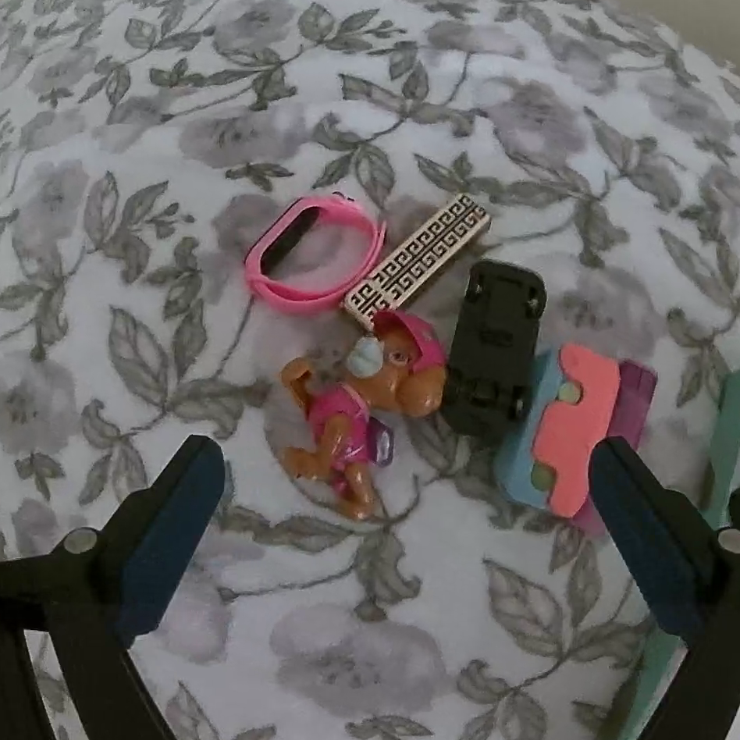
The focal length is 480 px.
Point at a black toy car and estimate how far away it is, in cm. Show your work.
Location: (503, 306)
Edges: (480, 438), (507, 264)
Size in pixels = √((507 − 480)² + (438 − 264)²) = 176 px
Physical size ≈ 7.4 cm
Distance = focal length × physical size ÷ size in pixels = 480 × 7.4 ÷ 176 = 20.2 cm
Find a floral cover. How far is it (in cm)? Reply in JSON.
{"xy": [21, 306], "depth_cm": 21.1}
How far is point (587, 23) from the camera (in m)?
0.305
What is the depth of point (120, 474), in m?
0.186
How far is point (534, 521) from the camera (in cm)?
18.9
